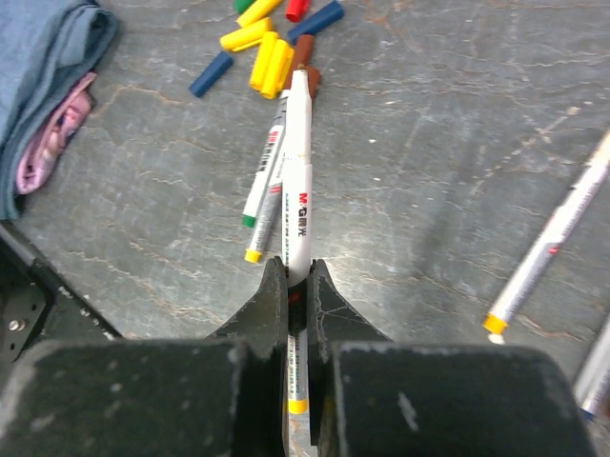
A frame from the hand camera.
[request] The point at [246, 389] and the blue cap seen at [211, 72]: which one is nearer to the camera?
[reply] The point at [246, 389]
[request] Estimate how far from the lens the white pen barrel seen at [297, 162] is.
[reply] 12.0 cm
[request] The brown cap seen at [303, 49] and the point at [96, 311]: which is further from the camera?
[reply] The point at [96, 311]
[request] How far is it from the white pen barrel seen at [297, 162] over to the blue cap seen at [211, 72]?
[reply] 21.0 cm
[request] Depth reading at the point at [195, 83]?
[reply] 29.3 cm
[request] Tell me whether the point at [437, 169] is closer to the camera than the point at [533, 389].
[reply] No
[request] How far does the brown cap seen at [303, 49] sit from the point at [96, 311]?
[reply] 26.3 cm
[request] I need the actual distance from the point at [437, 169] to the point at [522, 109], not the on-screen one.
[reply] 5.7 cm
